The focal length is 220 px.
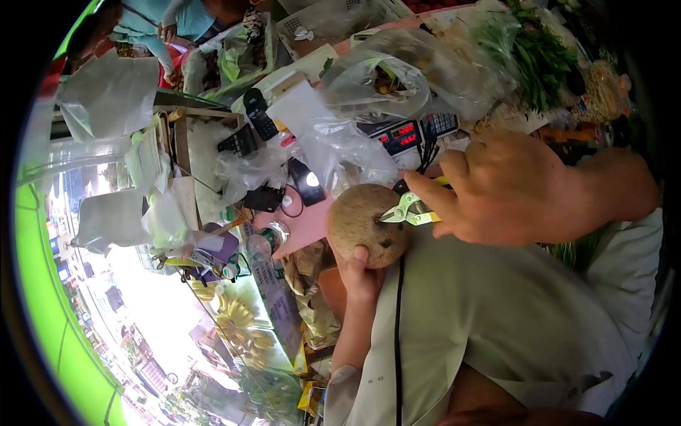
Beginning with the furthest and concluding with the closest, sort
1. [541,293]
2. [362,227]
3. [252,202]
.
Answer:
[252,202], [362,227], [541,293]

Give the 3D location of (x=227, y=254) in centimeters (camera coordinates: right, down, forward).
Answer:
(-37.0, 12.2, 58.6)

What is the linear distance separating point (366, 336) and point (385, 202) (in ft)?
0.784

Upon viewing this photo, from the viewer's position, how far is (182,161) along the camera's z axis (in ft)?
1.345

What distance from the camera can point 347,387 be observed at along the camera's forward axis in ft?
0.976

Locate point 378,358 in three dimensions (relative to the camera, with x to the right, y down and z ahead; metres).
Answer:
(0.038, 0.182, 0.230)

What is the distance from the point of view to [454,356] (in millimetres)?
163

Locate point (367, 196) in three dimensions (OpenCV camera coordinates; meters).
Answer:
(0.026, -0.024, 0.295)

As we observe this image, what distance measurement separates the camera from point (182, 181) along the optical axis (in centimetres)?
39.4

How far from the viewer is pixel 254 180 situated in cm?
53.0

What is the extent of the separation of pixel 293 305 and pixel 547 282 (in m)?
1.709

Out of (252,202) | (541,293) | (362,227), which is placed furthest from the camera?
(252,202)

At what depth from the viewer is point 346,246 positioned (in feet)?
0.969

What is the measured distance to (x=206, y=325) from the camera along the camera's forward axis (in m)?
2.055

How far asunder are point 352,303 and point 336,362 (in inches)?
6.62

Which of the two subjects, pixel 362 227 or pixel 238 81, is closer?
pixel 362 227

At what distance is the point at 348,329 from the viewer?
361 mm

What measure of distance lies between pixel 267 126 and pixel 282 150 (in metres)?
0.103

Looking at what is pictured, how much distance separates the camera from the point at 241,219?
0.647 metres

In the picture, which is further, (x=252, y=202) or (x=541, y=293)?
(x=252, y=202)

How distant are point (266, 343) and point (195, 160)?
122.3cm

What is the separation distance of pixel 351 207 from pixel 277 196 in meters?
0.460
